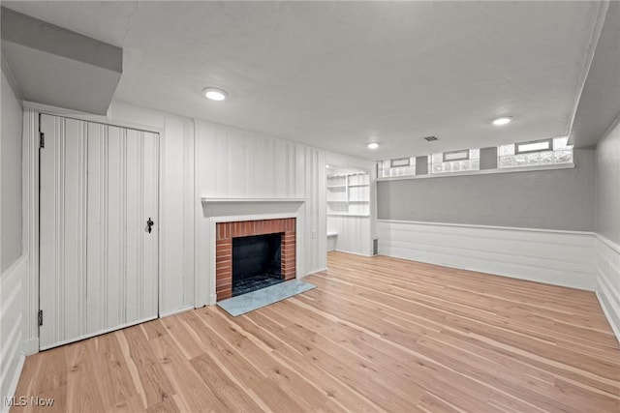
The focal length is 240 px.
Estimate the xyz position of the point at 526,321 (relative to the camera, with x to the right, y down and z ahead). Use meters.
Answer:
(2.30, 1.22, 2.59)

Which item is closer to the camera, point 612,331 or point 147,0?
point 147,0

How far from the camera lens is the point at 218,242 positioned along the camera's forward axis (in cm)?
310

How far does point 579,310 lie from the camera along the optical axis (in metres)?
2.84

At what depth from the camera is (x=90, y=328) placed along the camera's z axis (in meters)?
2.24

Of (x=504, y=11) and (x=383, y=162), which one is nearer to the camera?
(x=504, y=11)

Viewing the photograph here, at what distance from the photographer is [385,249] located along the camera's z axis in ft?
19.0

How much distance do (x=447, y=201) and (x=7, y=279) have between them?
5.73 meters

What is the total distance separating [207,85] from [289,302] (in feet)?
8.23

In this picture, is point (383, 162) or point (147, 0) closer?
point (147, 0)

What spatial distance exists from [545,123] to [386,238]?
3494mm

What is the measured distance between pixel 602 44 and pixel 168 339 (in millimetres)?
3607

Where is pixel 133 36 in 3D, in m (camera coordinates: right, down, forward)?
(-1.04, -1.00, 1.43)

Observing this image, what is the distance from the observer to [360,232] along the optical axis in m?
5.82

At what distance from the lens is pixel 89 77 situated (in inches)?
63.7

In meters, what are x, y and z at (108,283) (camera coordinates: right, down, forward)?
(-1.93, 0.74, 2.33)

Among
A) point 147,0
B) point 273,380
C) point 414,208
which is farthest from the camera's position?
point 414,208

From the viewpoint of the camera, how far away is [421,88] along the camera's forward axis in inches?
81.8

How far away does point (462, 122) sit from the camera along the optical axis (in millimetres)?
2934

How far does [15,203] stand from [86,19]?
1.42 metres

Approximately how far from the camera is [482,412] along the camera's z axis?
4.73ft

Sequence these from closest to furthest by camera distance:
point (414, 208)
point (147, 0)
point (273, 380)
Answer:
point (147, 0)
point (273, 380)
point (414, 208)

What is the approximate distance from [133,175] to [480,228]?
535 centimetres
